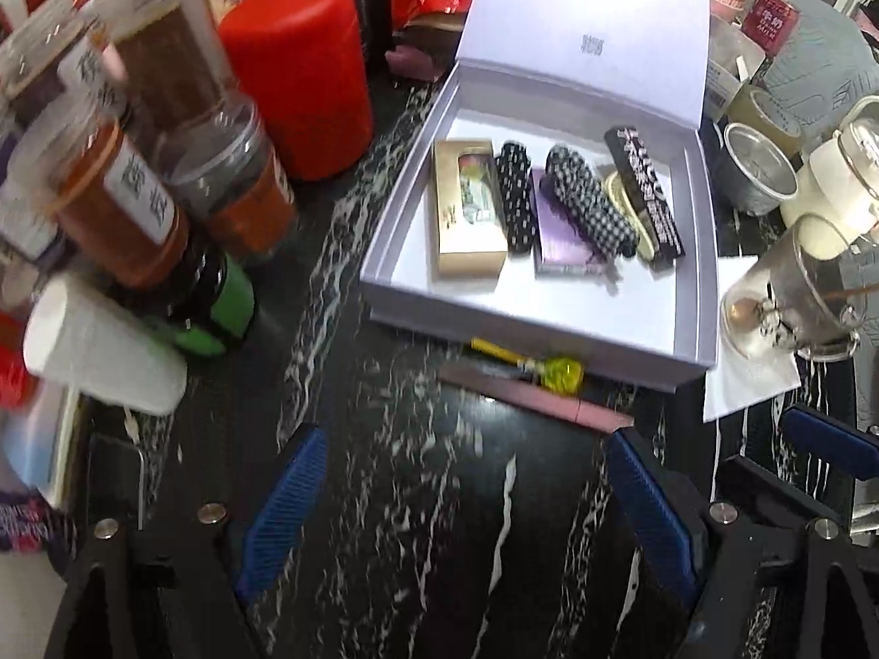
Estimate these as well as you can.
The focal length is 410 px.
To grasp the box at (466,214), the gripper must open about 1.8 inches.
